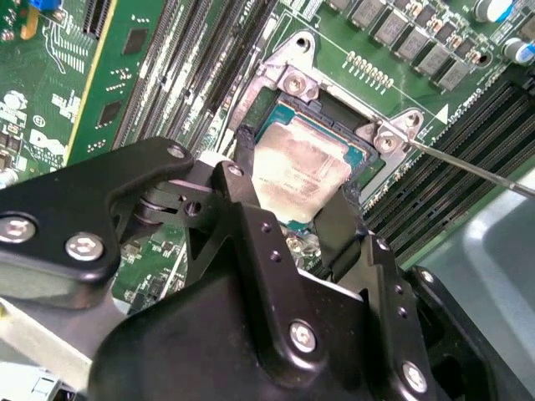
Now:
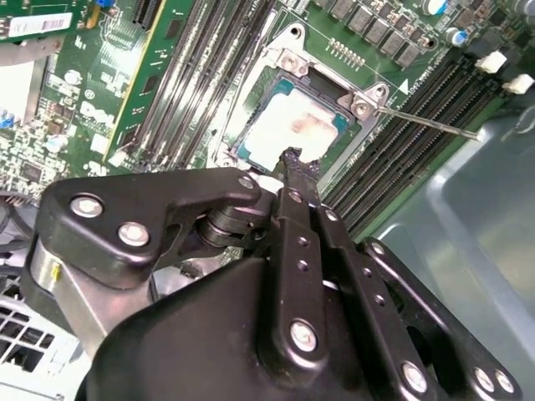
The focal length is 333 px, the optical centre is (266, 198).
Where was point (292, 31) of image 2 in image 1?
[299, 42]
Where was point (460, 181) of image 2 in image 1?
[509, 232]
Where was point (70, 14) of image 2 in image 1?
out of view
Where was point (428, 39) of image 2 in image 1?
[480, 54]
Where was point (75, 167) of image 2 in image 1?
hidden
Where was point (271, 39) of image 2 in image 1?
[270, 53]
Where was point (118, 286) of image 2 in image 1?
on the gripper
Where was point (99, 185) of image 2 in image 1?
on the gripper
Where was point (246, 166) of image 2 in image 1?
hidden
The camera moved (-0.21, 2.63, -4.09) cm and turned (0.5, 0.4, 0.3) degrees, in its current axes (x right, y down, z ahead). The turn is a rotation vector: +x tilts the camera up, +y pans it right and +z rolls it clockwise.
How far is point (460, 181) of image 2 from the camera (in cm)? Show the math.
In image 1: (509, 232)
Lens distortion: small
Without the rotation = (509, 232) rotated by (-0.5, -0.4, -0.3) degrees = (506, 233)
Parallax in y = 233 - 181 = 52 px
Pixels from centre = 233 - 198 = 35 px
Depth = (focal length * move down - pixels from centre * move ahead) / parallax = (333 * 2.63 - 35 * (-4.09)) / 52 = (875.79 - (-143.15)) / 52 = 1018.94 / 52 = 19.6 cm
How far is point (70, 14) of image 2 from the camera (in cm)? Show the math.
In image 1: out of view, so can't triangulate
Depth by eye: about 13.9 cm
